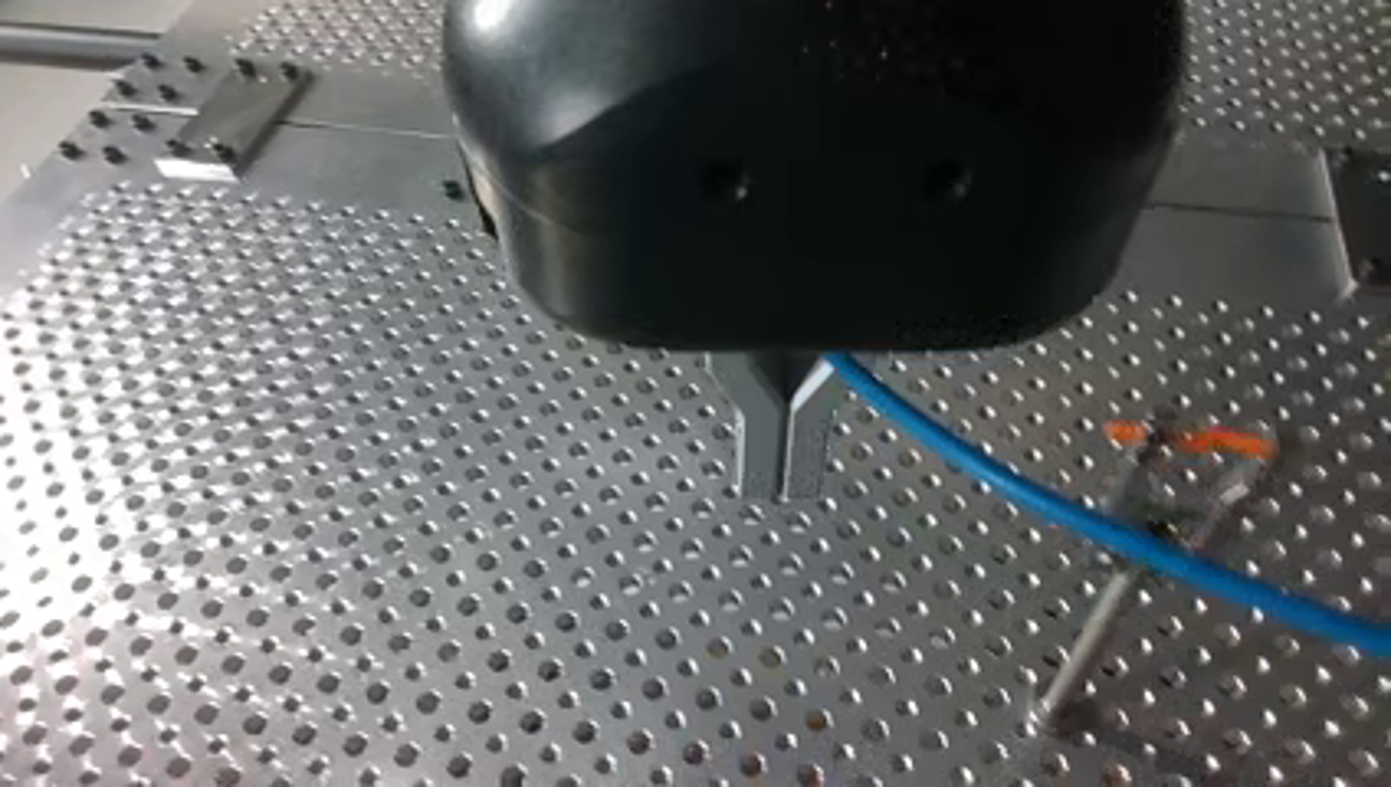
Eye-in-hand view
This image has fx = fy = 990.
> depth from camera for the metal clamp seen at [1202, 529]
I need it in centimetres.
~38.8 centimeters
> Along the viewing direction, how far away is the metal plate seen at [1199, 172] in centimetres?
~51.8 centimeters
